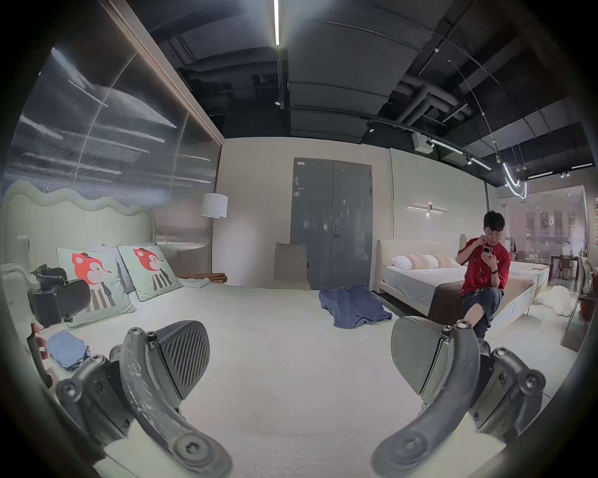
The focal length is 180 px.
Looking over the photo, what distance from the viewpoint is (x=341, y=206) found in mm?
2937

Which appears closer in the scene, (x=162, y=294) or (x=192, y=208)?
(x=162, y=294)

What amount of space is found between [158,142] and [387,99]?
9.109ft

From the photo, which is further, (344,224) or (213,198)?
(344,224)

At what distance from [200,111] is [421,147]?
410.2 centimetres

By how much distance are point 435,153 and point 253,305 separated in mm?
4671

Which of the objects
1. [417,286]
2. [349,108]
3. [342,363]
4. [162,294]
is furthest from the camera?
[349,108]

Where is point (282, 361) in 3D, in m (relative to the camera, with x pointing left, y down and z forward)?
(0.054, 0.397, 0.486)

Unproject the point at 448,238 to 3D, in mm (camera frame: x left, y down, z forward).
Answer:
(-3248, -12, 2948)

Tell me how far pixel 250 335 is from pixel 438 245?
11.880 ft

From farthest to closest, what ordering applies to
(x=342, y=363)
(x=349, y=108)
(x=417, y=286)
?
(x=349, y=108), (x=417, y=286), (x=342, y=363)

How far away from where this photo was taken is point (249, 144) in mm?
2884

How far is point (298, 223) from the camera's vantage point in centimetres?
291.2

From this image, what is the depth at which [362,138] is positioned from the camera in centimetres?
277.0

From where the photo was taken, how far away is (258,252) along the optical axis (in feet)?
9.362

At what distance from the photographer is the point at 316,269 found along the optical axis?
115.59 inches

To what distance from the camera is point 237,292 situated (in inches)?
45.84

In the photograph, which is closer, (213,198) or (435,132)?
(213,198)

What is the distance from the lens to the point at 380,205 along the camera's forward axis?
295.2 cm

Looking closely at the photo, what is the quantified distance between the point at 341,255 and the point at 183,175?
8.875 feet

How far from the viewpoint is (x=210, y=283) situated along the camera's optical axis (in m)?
1.292

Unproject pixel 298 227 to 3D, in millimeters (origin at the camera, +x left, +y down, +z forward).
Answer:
(4, -199, 2912)

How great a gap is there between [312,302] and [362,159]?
289.6 centimetres
